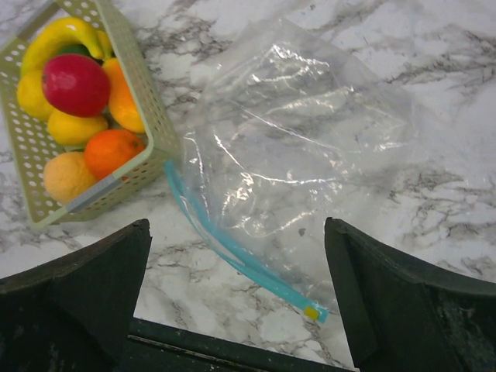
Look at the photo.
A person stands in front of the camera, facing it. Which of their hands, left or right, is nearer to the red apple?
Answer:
right
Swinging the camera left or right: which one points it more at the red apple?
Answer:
left
